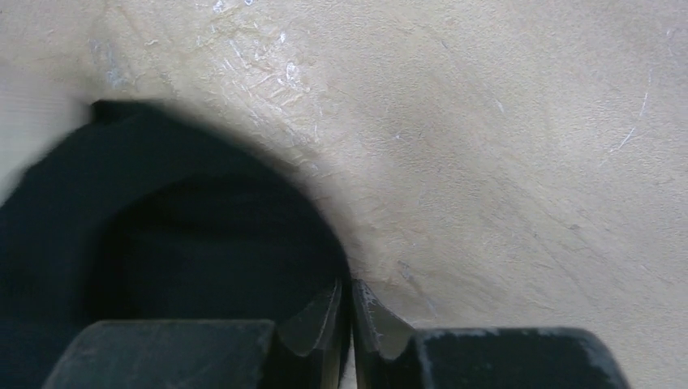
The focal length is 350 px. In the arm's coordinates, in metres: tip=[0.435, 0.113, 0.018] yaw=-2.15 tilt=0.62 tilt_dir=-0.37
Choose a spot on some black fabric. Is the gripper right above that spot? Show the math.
Black fabric: at (156, 228)
Where the gripper would land: (347, 279)
Error right in the picture ≈ -0.090 m
Error up in the picture ≈ 0.020 m
Picture right, in the arm's axes = (cos(yaw), sin(yaw)) = (cos(-2.15), sin(-2.15)) = (-0.547, -0.837)
Picture up, in the arm's axes = (-sin(yaw), cos(yaw)) = (0.837, -0.547)
Move = error right * picture right + error up * picture up = -0.090 * (-0.547, -0.837) + 0.020 * (0.837, -0.547) = (0.066, 0.064) m
Goal = tip + move = (0.435, 0.113) + (0.066, 0.064) = (0.501, 0.177) m
Length of the move = sqrt(0.066^2 + 0.064^2) = 0.092 m
Lined up (within 0.02 m)? 0.092 >= 0.02, so no
